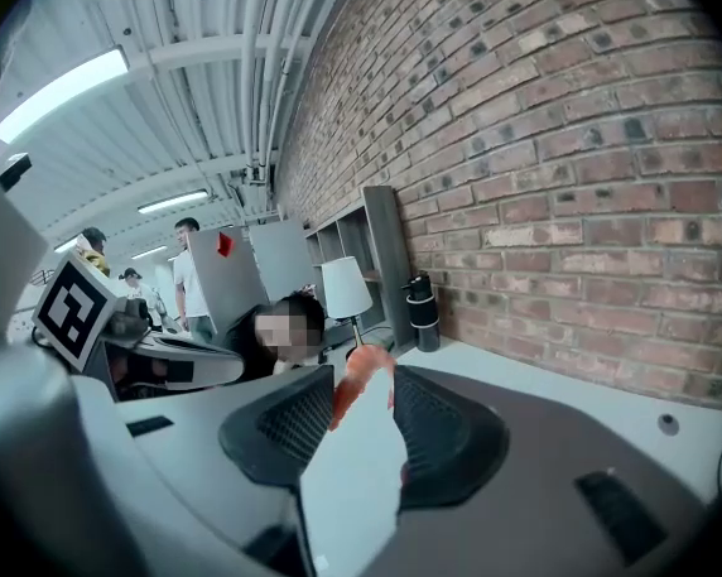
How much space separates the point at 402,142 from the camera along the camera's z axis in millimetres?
521

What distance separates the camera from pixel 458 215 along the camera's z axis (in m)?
0.463

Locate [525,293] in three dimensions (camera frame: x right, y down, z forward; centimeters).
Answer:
(38.9, 1.8, 37.1)

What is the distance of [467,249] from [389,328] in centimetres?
50.2

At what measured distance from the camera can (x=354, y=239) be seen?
2.775 ft

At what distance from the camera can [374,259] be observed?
890mm

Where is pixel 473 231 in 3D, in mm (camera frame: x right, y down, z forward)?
(296, -146, 444)

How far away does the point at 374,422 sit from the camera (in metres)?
0.400

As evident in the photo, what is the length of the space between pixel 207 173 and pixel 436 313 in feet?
10.606

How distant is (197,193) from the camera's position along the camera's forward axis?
2.137m

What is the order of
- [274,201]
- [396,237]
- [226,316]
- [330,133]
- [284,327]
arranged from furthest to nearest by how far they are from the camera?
[274,201], [226,316], [330,133], [284,327], [396,237]

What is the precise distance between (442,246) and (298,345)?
652 mm

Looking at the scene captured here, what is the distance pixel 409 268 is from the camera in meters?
0.700

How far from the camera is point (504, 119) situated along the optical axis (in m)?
0.260

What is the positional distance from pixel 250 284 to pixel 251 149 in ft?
5.211

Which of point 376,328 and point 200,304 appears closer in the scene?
point 376,328

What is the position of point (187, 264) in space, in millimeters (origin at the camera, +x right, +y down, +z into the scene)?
(-1241, -152, 1090)

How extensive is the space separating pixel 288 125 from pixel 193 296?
1760 millimetres

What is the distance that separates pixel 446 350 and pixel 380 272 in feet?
1.112

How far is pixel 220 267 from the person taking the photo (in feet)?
4.088

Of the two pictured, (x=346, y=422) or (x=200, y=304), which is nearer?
(x=346, y=422)

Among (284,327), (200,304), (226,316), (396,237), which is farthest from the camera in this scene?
(226,316)

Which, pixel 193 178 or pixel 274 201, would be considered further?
pixel 274 201
